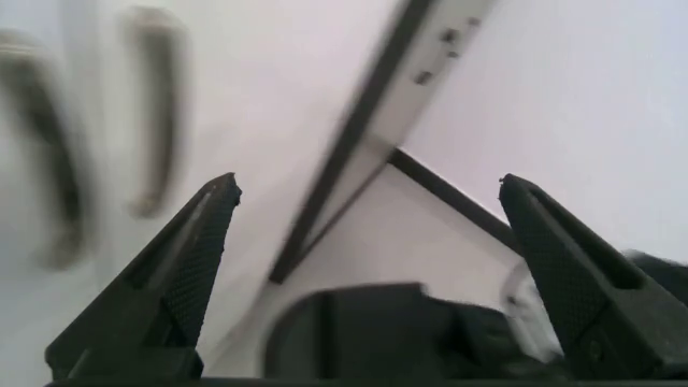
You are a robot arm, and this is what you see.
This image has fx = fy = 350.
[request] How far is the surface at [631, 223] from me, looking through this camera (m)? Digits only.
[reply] 0.901
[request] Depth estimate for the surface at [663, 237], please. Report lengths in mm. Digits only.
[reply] 889
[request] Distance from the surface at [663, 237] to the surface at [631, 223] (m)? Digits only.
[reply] 0.083
